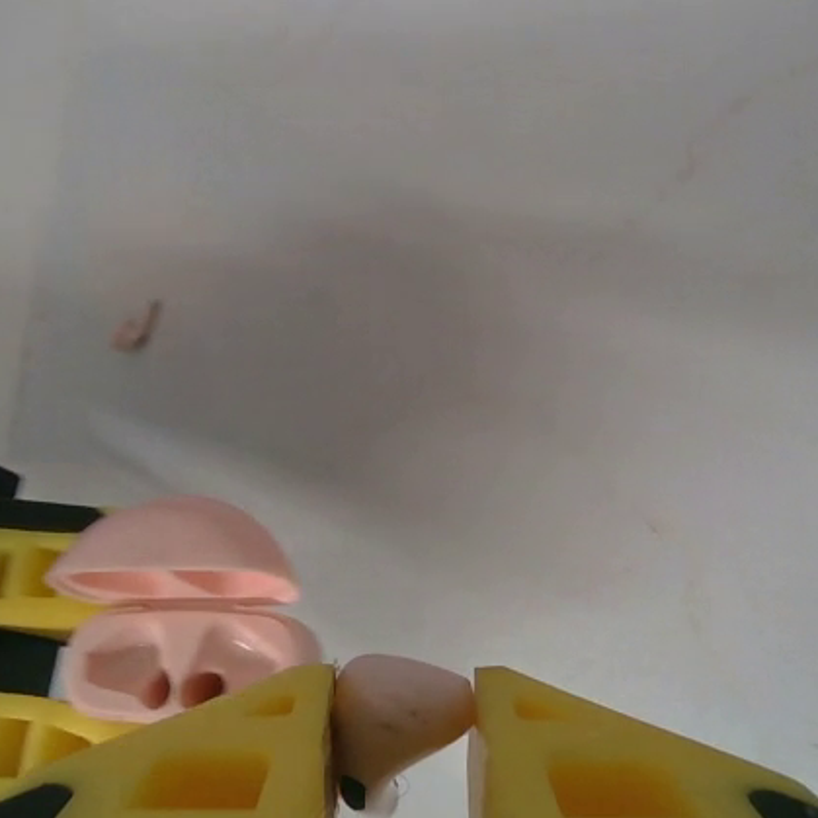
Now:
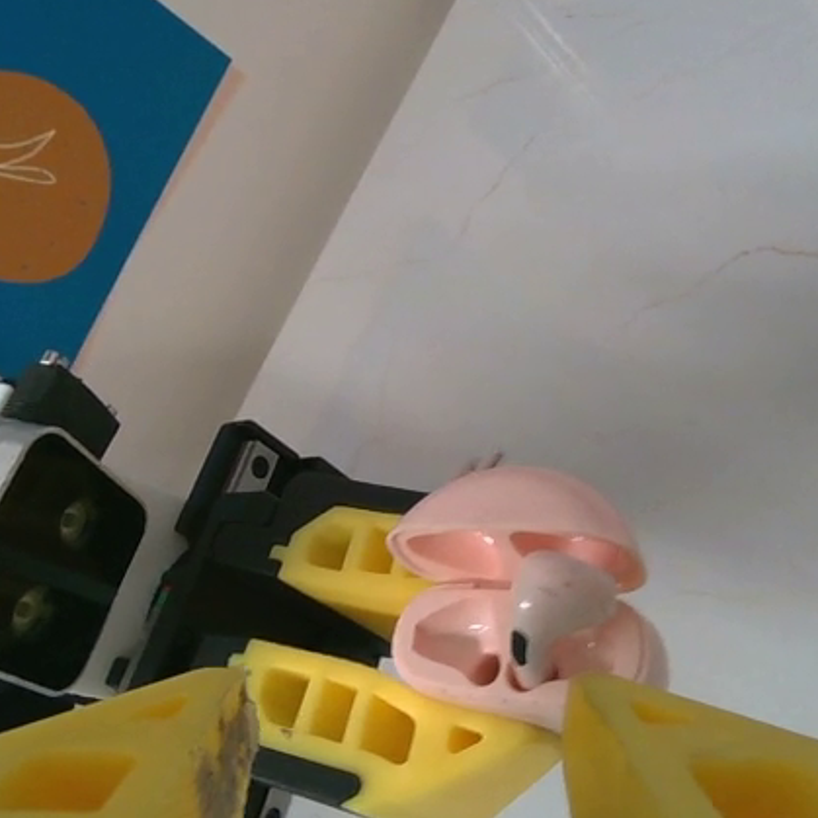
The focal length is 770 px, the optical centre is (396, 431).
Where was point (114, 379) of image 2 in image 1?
out of view
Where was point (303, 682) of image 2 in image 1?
moved
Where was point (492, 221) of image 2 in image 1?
[103, 5]
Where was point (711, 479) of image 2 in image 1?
[360, 284]
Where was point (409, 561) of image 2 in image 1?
moved
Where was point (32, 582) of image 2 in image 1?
moved
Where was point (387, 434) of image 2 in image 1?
[49, 303]
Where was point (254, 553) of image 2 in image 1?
moved
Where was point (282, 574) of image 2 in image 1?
moved
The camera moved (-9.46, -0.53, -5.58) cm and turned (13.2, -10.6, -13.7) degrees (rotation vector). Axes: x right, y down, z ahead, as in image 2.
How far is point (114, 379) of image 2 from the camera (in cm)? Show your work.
Match in image 1: out of view, so can't triangulate
Depth by eye ≈ 68.8 cm
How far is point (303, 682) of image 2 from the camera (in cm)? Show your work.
Match in image 1: it moved, so can't triangulate
Depth by eye ≈ 15.6 cm
